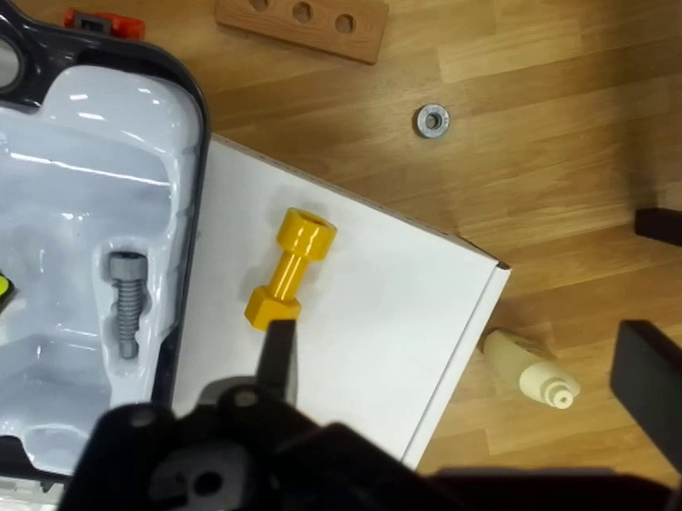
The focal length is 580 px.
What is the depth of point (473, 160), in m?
0.436
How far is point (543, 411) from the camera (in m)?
0.486
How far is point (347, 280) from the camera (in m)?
0.339
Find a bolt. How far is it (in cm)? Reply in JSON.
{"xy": [128, 262], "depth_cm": 27.5}
